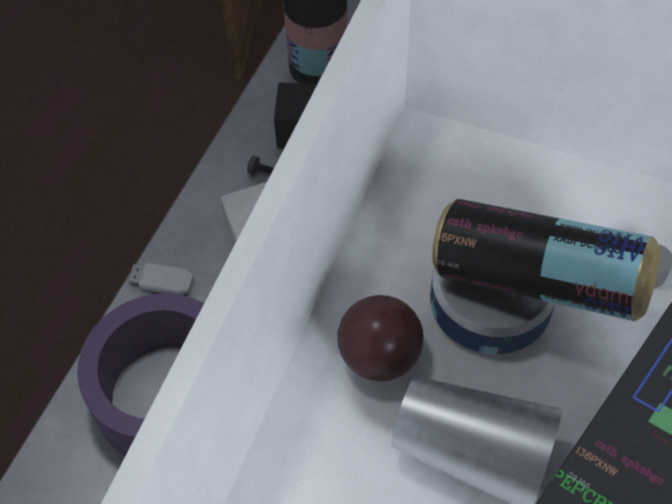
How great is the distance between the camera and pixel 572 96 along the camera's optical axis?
0.745 metres

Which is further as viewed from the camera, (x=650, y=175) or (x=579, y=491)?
(x=650, y=175)

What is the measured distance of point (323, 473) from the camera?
66.7cm

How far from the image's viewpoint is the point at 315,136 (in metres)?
0.599

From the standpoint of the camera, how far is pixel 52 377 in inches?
54.31

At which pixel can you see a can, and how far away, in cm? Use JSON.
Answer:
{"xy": [547, 258], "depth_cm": 63.4}

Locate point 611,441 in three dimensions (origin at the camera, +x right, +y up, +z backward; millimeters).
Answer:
(130, -89, -491)

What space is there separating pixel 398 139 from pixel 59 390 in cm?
31.3

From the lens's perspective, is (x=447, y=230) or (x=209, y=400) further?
(x=447, y=230)

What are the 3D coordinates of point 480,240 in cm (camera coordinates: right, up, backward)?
(9.0, 0.7, -65.1)

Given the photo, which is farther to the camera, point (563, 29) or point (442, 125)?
point (442, 125)

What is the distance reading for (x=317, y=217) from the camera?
663mm

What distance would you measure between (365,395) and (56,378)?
790 millimetres

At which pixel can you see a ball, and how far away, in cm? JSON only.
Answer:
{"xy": [380, 338], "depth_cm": 65.7}

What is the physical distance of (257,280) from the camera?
57.4 centimetres

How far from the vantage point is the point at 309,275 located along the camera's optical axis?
0.689m

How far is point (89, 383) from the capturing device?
0.654 metres

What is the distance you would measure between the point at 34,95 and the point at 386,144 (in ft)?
3.255

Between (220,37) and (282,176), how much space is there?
1161 mm
